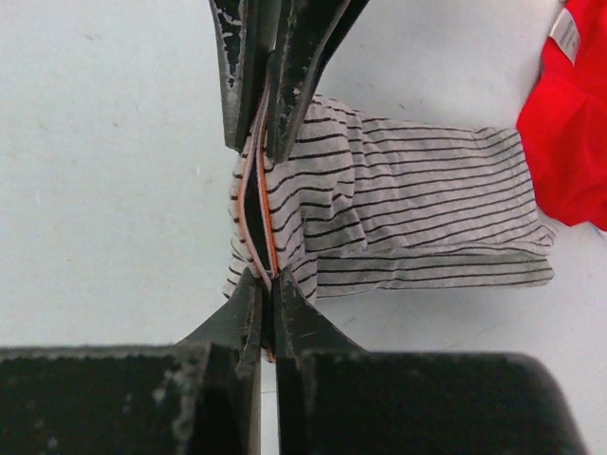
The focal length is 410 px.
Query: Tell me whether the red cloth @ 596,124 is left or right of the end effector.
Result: Hmm, right.
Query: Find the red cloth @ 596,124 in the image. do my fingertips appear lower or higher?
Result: In the image, the fingertips appear lower than the red cloth @ 596,124.
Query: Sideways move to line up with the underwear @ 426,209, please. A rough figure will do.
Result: Best guess: 3 inches right.
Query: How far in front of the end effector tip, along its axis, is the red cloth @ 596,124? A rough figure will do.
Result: 7 inches from the fingertips.
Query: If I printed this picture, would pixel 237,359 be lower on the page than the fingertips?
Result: Yes.
